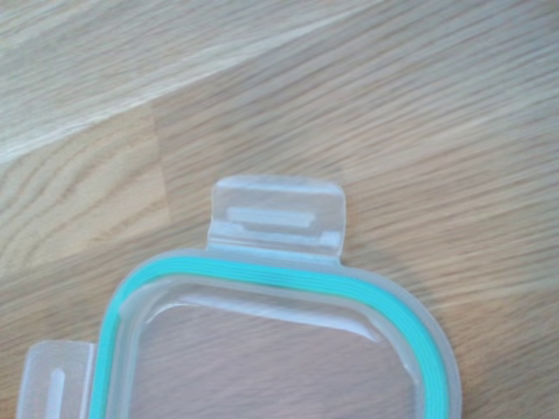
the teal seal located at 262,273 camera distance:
6.9 in.
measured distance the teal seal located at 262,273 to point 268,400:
1.7 in.
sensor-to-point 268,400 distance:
6.9 in.
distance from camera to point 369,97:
6.8 in.
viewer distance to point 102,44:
8.6 in.
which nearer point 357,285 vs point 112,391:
Point 357,285.
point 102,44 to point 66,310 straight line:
4.4 in.
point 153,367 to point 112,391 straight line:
0.8 in.
